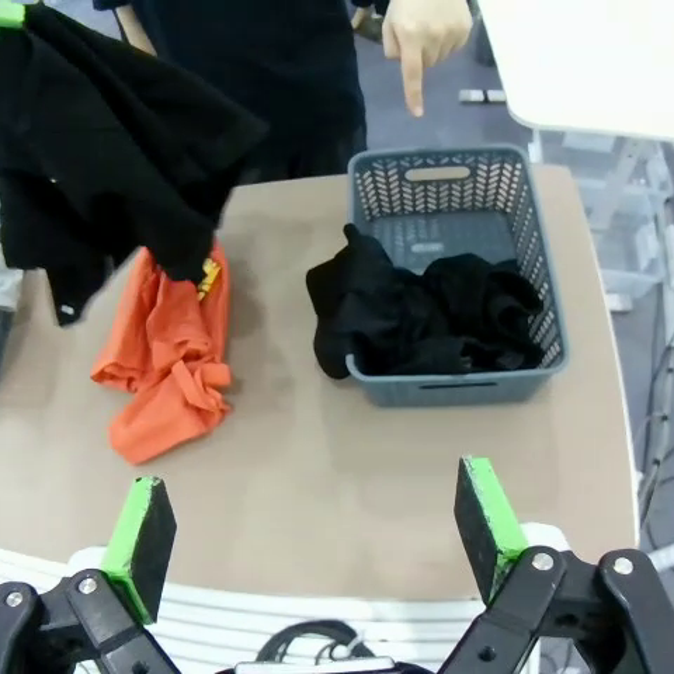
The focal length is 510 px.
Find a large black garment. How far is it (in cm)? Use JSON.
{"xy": [457, 319], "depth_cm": 56.3}
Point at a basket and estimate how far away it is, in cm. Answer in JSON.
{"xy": [431, 204], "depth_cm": 68.7}
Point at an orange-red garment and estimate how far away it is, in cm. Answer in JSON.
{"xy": [163, 351], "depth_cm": 61.9}
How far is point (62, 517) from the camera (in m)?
0.619
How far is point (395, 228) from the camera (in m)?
0.702
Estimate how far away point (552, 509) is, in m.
0.532
